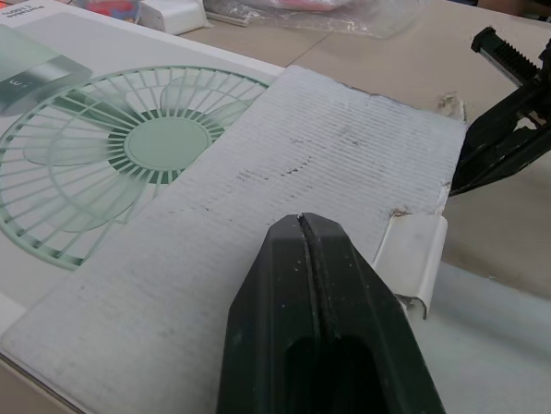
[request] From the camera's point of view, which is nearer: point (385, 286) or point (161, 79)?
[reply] point (385, 286)
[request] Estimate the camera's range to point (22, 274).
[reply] 9.4 cm
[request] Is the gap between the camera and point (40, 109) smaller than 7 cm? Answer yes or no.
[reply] no
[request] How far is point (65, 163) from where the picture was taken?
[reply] 12.3 cm
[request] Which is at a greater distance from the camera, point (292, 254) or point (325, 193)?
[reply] point (325, 193)
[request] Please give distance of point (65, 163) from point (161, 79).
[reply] 5.8 cm
